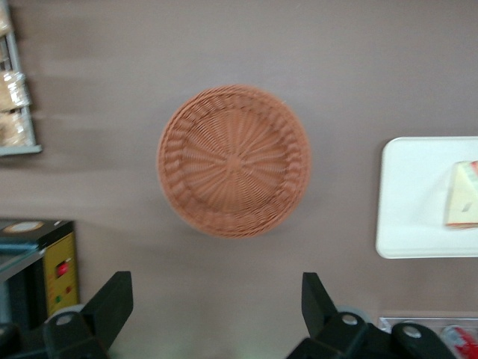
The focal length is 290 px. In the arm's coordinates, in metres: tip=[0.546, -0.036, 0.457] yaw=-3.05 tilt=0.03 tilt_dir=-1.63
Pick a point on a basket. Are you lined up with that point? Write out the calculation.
Basket: at (233, 161)
Going straight down, the gripper lands at: (233, 179)
Error right in the image ≈ 0.001 m
Error up in the image ≈ 0.038 m
Image right, in the arm's axes = (cos(yaw), sin(yaw)) = (cos(-3.05), sin(-3.05)) = (-0.996, -0.091)
Image up, in the arm's axes = (-sin(yaw), cos(yaw)) = (0.091, -0.996)
Move = error right · image right + error up · image up = 0.001 · (-0.996, -0.091) + 0.038 · (0.091, -0.996) = (0.002, -0.038) m
Target = tip + move = (0.546, -0.036) + (0.002, -0.038) = (0.548, -0.074) m
Length of the move = √(0.002² + (-0.038)²) = 0.038 m
Lined up (within 0.02 m)? 0.038 ≥ 0.02, so no
